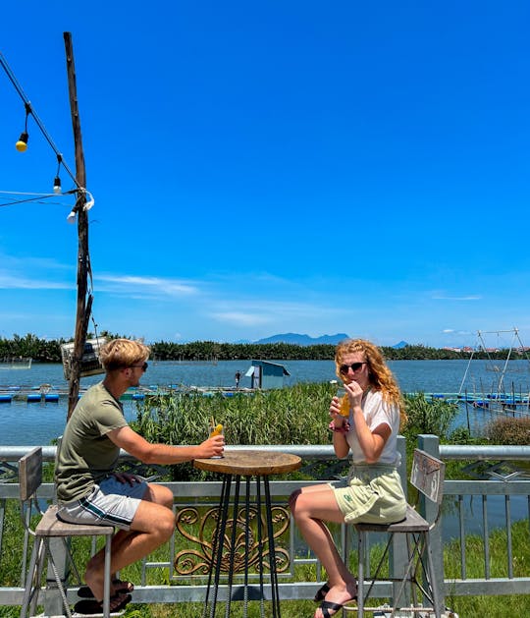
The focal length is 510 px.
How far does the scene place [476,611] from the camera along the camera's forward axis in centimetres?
375

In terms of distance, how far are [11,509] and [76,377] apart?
7.05 feet

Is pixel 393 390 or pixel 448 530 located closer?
pixel 393 390

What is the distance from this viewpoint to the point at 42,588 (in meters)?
3.04

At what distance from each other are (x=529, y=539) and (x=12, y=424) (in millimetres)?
21267

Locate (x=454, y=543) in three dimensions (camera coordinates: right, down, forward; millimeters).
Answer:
(2344, 2895, 6324)

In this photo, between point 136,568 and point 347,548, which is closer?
point 347,548

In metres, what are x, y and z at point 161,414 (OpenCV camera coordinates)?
(-2.20, 2.23, 10.89)

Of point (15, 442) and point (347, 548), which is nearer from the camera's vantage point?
point (347, 548)

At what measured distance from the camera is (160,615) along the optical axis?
3.62 m

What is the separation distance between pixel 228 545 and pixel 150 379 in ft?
176

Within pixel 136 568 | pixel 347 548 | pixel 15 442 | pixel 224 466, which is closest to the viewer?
pixel 224 466

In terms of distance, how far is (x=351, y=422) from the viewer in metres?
2.69

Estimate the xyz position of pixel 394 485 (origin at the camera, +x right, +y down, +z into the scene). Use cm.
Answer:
(65, 89, 258)

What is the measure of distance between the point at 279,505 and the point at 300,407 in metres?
8.78

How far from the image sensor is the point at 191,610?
12.1 feet

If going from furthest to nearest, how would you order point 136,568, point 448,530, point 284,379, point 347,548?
point 284,379 → point 448,530 → point 136,568 → point 347,548

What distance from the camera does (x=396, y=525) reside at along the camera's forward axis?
99.7 inches

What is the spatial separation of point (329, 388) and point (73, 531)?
14881 mm

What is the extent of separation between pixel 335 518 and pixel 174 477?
7.60 m

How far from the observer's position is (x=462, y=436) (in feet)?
49.3

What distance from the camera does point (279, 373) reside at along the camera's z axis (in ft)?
99.7

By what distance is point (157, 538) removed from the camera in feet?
8.30
